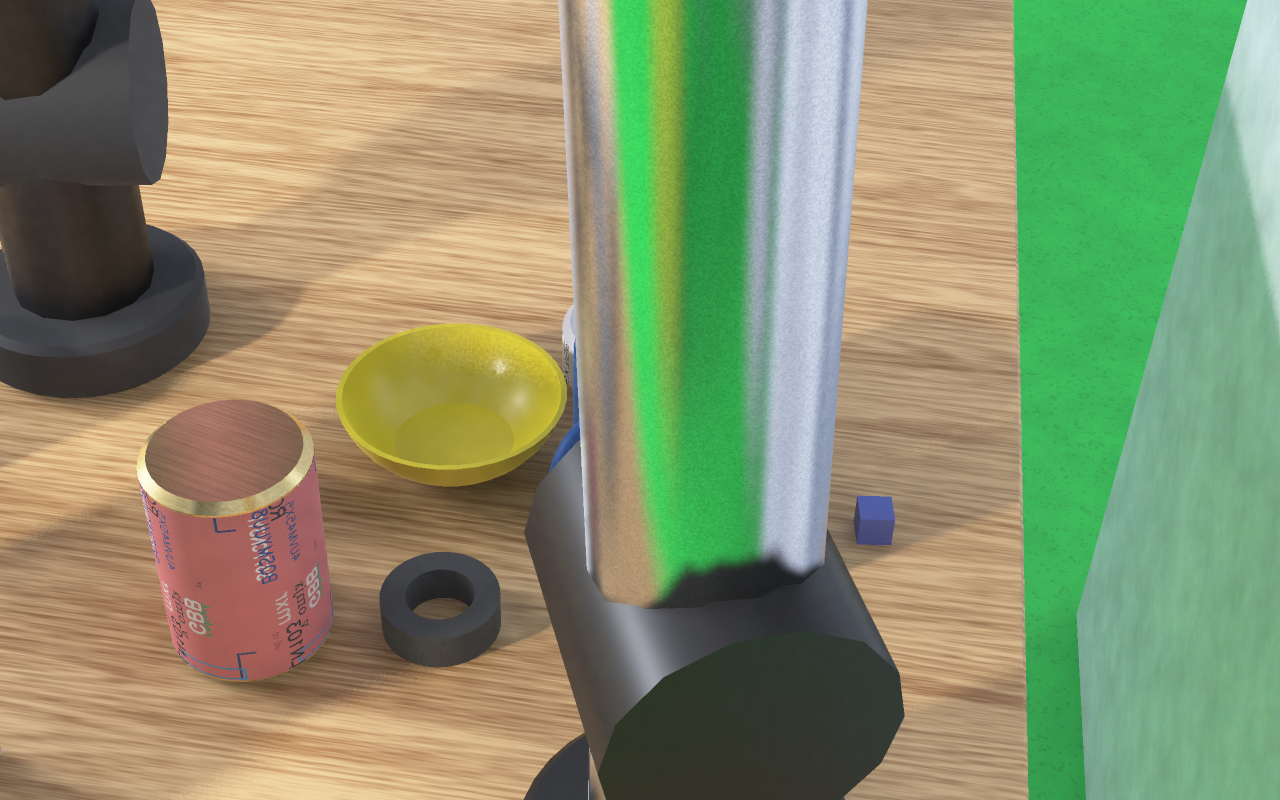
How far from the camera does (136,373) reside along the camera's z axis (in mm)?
922

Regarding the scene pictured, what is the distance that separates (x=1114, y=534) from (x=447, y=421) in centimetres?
101.8

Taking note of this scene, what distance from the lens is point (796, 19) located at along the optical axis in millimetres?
410

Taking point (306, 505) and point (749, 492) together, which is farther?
point (306, 505)

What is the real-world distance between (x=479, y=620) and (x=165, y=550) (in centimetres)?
14.3

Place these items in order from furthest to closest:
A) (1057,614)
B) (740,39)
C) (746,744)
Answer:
1. (1057,614)
2. (746,744)
3. (740,39)

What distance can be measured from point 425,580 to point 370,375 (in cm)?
14.3

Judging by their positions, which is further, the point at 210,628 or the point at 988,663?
the point at 988,663

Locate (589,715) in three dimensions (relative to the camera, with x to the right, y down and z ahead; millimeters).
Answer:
(-16, 102, 553)

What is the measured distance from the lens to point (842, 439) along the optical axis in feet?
3.006

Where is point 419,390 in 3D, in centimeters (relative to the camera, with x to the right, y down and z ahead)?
(-11.8, -0.5, 92.1)

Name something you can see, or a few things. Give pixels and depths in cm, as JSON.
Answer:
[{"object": "bowl", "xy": [451, 402], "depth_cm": 92.3}, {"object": "block", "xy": [874, 520], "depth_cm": 84.4}]

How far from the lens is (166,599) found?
757 millimetres

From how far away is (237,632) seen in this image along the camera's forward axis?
749 mm

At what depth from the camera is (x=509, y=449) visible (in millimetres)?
896

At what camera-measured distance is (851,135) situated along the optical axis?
1.488ft

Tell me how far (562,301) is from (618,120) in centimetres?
57.3

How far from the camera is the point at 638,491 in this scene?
1.679ft
